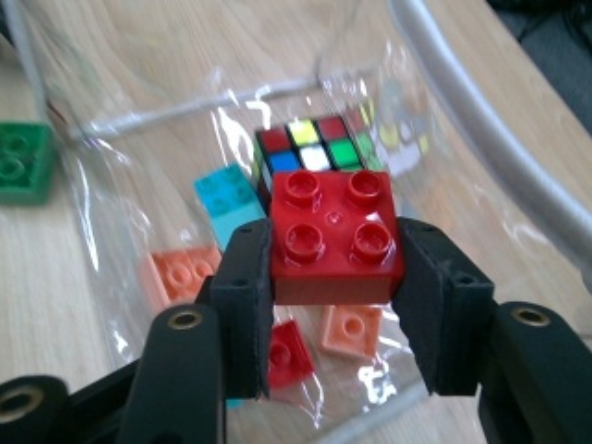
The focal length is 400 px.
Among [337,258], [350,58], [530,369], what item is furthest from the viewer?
[350,58]

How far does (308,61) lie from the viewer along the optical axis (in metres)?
0.335

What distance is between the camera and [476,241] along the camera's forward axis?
11.75 inches

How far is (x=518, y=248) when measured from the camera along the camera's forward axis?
303 millimetres

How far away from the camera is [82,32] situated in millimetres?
311

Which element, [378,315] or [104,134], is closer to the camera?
[378,315]

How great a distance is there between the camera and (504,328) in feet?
0.215

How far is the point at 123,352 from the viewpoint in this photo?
229 millimetres

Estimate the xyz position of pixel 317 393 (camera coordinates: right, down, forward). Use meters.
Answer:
(0.013, 0.101, 0.237)

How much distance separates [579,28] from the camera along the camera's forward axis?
5.000ft

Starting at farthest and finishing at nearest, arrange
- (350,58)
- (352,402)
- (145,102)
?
(350,58), (145,102), (352,402)

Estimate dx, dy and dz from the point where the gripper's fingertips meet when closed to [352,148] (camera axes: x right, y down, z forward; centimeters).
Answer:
(2.3, -5.0, 12.7)

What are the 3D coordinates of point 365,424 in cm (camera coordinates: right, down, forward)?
(4.0, 11.8, 23.2)

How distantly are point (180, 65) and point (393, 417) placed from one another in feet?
0.956

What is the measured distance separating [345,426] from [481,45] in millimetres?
361

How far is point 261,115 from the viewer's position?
30.6cm

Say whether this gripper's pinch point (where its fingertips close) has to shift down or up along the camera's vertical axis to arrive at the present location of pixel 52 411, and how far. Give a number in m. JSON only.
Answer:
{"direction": "down", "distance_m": 0.018}

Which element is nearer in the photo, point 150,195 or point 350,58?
point 150,195

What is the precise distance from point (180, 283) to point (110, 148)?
11.7cm

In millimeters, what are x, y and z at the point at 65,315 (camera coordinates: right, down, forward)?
(-132, 54, 231)

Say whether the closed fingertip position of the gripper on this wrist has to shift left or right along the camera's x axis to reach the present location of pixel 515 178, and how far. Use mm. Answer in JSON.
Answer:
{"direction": "right", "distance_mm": 33}

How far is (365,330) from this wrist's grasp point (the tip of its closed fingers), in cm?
13.8

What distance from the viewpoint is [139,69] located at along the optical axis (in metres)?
0.307

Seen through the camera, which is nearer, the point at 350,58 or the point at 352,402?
the point at 352,402

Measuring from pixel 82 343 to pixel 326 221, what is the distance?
190mm

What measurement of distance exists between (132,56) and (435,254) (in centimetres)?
30.7
